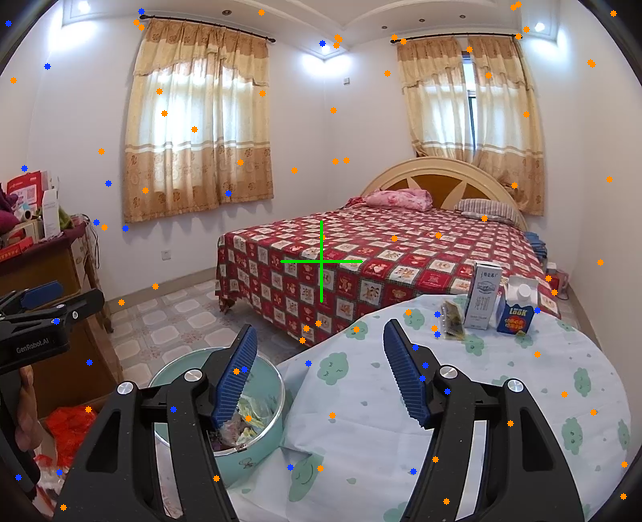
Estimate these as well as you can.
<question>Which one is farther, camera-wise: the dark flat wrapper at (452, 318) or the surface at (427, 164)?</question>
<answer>The more distant is the surface at (427, 164).</answer>
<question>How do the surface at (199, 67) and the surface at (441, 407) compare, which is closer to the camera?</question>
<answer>The surface at (441, 407), by the look of it.</answer>
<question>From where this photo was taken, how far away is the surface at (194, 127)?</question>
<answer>The depth is 1.7 meters.</answer>
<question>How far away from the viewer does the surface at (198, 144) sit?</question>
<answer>Somewhere near 1.8 meters.</answer>
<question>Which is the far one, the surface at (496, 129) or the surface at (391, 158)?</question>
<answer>My answer is the surface at (391, 158).</answer>
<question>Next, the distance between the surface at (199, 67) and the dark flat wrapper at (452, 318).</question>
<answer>approx 2.6 meters</answer>
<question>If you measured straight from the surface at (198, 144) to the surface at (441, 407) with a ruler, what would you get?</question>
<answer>They're about 2.3 meters apart.</answer>
